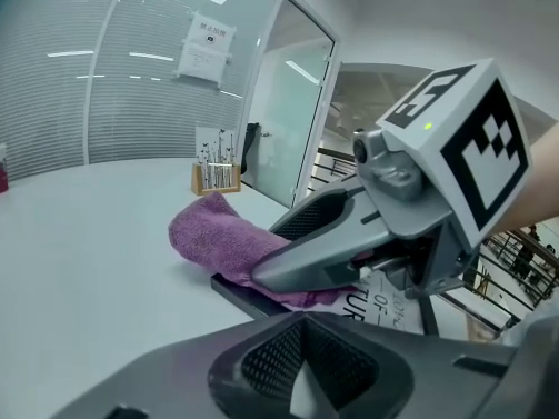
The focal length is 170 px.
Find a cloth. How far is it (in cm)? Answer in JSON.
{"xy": [208, 232], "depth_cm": 12.7}
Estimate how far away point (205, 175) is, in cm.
30.6
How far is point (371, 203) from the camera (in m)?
0.111
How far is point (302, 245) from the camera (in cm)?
11.8
